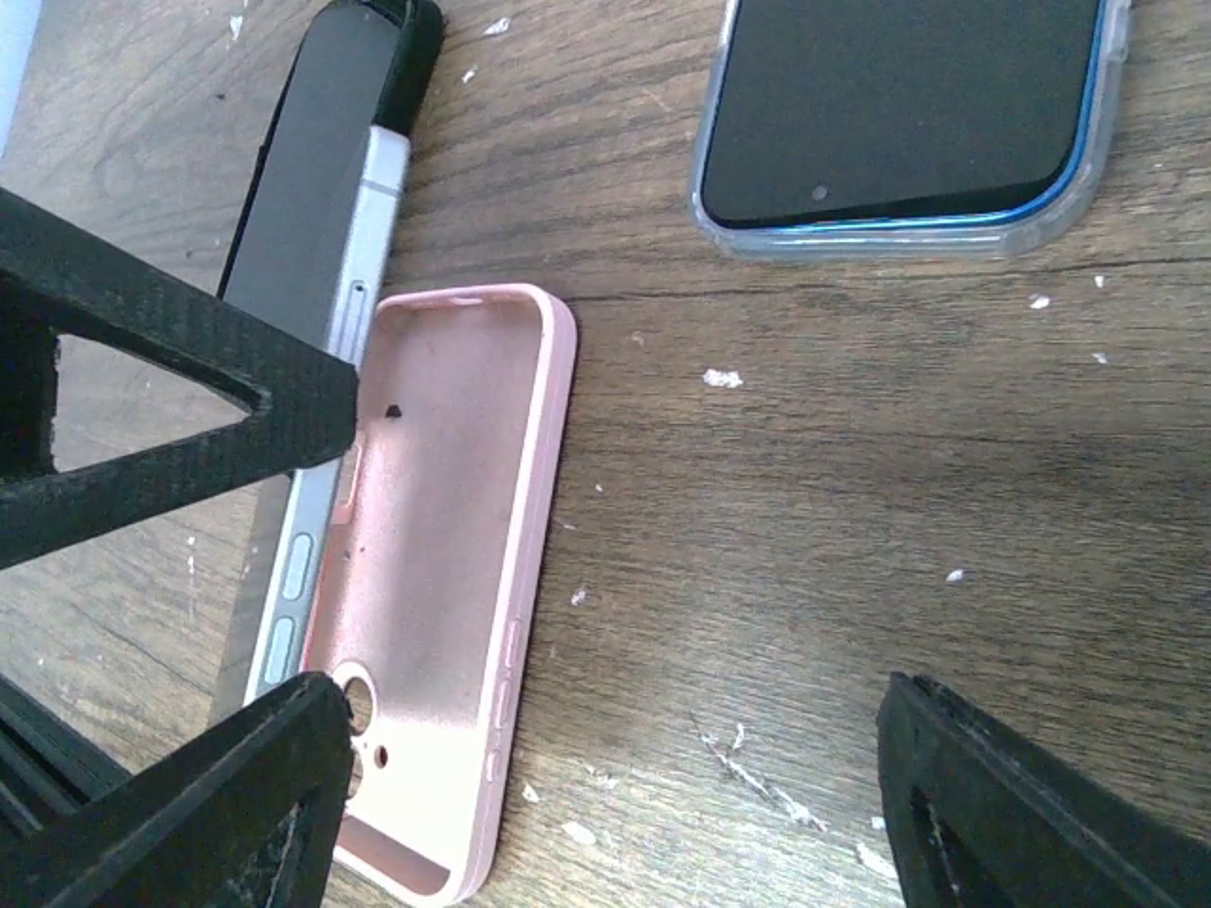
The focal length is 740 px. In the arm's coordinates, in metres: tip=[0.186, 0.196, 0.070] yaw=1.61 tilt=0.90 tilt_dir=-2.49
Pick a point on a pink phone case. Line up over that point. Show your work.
Pink phone case: at (426, 587)
Where the gripper would land: (791, 697)
Offset right in the image ≈ -0.102 m
Offset up in the image ≈ 0.025 m
Image right, in the arm's axes = (cos(yaw), sin(yaw)) = (cos(1.61), sin(1.61)) = (-0.039, 0.999)
Image up, in the arm's axes = (-sin(yaw), cos(yaw)) = (-0.999, -0.039)
Move = offset right · image right + offset up · image up = -0.102 · (-0.039, 0.999) + 0.025 · (-0.999, -0.039) = (-0.021, -0.103) m
Goal = tip + move = (0.186, 0.196) + (-0.021, -0.103) = (0.165, 0.093) m
Length of the move = √((-0.021)² + (-0.103)²) = 0.105 m
Lined up already (within 0.02 m)? 0.105 ≥ 0.02, so no
